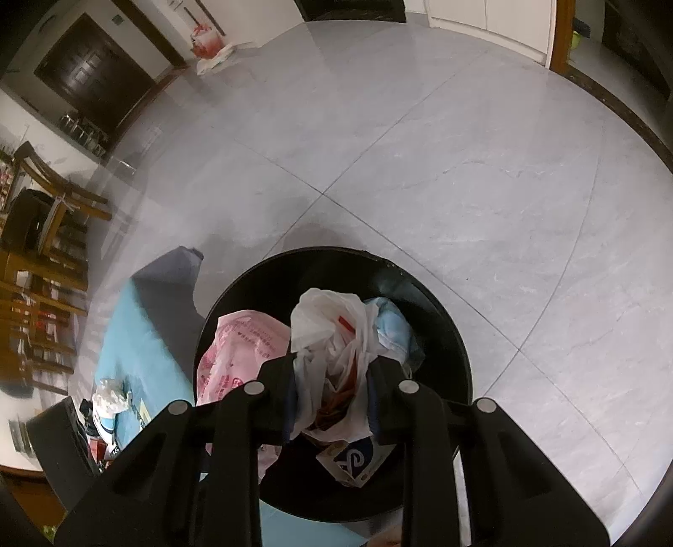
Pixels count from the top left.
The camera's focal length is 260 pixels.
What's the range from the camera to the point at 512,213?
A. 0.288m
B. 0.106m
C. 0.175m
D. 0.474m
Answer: D
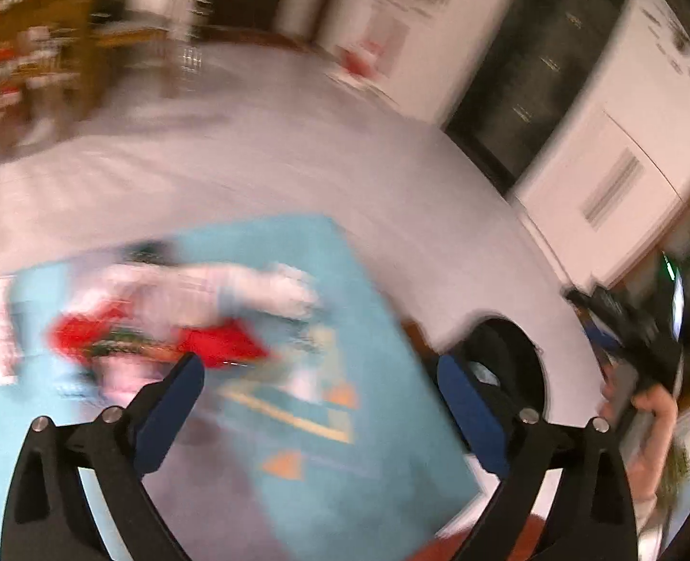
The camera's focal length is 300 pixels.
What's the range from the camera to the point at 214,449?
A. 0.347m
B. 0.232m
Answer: B
